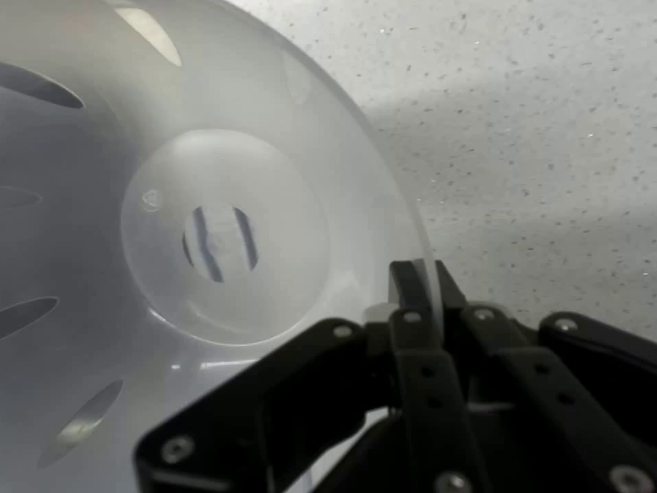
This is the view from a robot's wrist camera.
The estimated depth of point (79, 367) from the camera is 0.230 m.
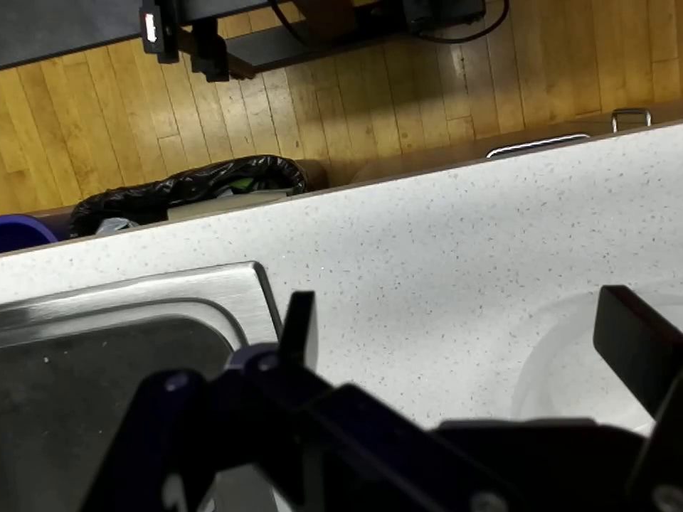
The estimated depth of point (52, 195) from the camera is 1.382 m.
